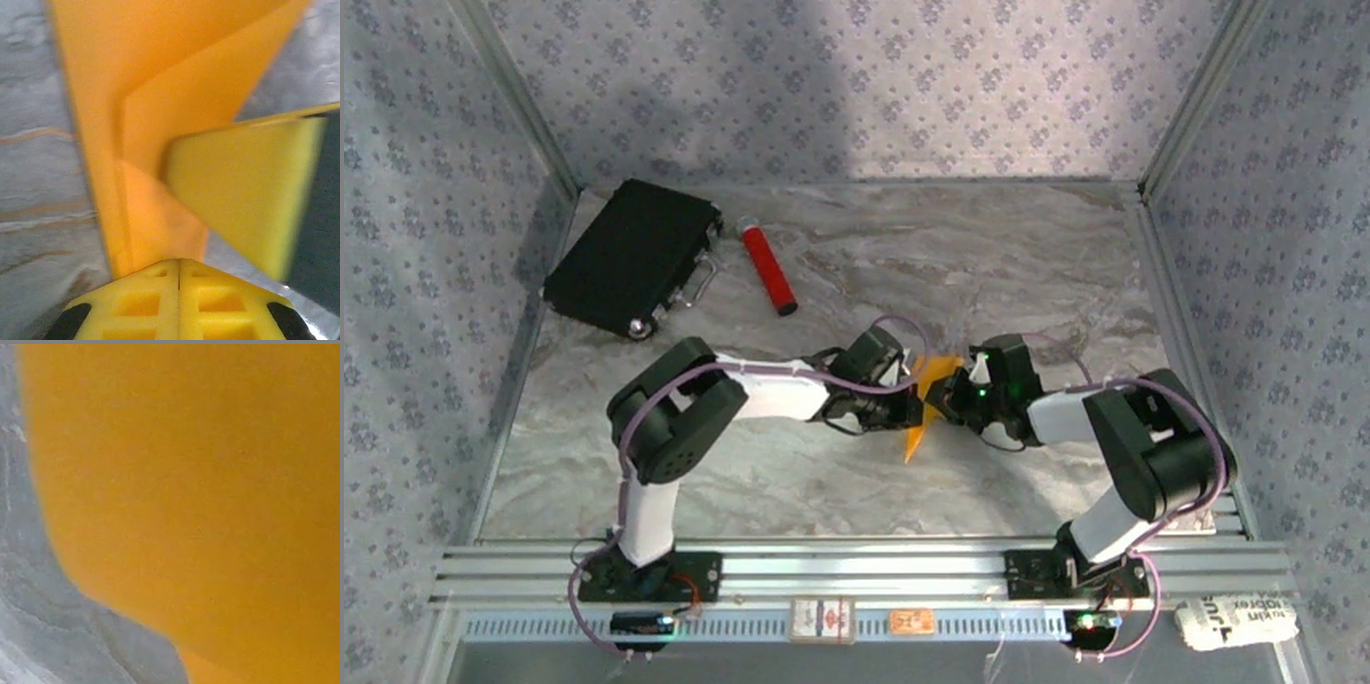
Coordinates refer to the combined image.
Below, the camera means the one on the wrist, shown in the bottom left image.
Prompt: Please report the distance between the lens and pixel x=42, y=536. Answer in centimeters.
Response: 16.4 cm

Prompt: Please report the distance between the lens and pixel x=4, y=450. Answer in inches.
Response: 6.8 in

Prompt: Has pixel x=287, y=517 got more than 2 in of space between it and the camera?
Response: yes

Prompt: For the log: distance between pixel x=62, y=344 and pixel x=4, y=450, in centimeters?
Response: 5.6 cm

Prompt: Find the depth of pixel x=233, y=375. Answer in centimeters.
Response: 8.4 cm

